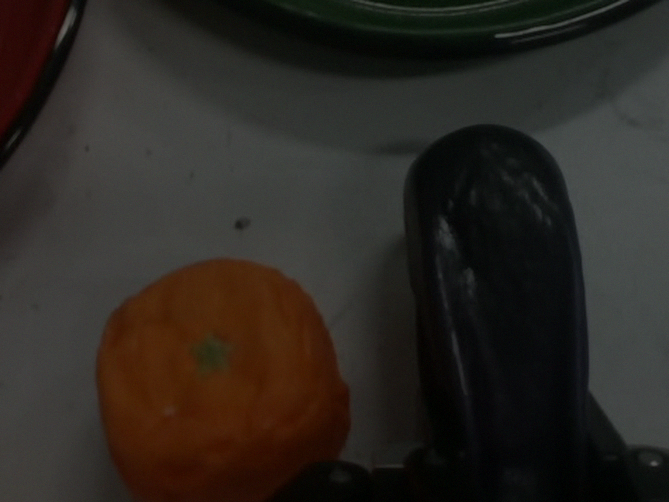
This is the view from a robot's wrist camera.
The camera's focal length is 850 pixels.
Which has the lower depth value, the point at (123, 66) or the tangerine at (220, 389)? Looks like the tangerine at (220, 389).
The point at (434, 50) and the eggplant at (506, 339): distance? Best guess: 0.100 meters.
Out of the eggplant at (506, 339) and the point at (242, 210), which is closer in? The closer one is the eggplant at (506, 339).
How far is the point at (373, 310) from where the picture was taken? Maybe 0.238 meters.
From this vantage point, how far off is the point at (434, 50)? Maybe 0.231 meters.
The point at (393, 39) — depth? 0.230 meters from the camera.
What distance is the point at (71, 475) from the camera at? 0.225 meters, roughly.
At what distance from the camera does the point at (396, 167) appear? 0.254 meters.
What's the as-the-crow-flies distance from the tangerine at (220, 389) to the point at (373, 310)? About 0.068 meters.
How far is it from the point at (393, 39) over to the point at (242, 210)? My estimate is 0.065 meters.
